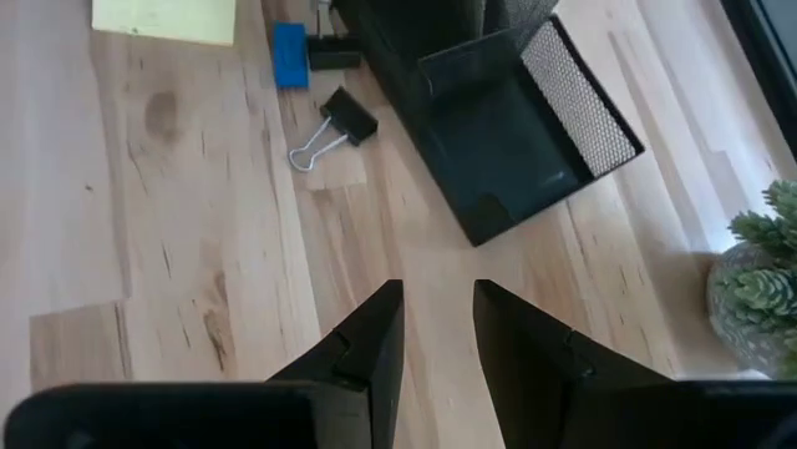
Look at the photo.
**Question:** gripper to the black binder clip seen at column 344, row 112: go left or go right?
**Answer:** left

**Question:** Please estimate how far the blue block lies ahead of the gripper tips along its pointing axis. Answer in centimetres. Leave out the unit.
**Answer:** 17

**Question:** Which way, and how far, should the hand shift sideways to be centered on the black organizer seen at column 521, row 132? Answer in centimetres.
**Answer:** 7 to the right

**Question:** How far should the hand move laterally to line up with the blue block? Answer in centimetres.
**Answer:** 8 to the left

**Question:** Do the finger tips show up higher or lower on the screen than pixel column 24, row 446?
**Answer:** higher

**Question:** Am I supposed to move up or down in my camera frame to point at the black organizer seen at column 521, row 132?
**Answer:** up

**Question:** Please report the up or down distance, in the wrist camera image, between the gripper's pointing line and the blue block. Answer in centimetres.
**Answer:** 6 up

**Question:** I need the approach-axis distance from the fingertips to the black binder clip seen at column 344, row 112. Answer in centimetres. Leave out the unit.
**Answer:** 16

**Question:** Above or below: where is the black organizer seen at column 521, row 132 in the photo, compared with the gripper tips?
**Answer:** above

